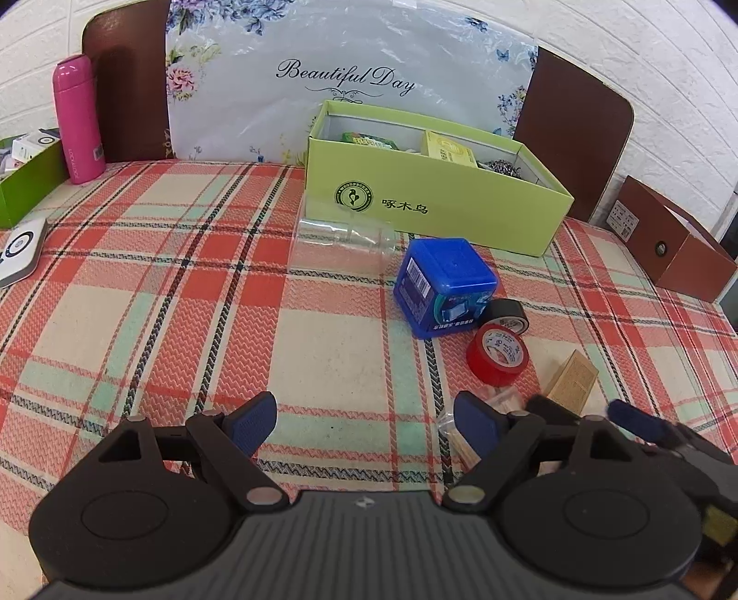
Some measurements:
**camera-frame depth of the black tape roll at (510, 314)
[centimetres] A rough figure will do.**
25 cm

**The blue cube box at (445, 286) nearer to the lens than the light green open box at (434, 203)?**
yes

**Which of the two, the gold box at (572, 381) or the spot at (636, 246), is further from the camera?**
the spot at (636, 246)

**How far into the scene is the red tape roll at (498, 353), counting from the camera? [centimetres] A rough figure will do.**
24 cm

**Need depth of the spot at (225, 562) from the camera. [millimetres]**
39 mm

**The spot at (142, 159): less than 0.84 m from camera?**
yes

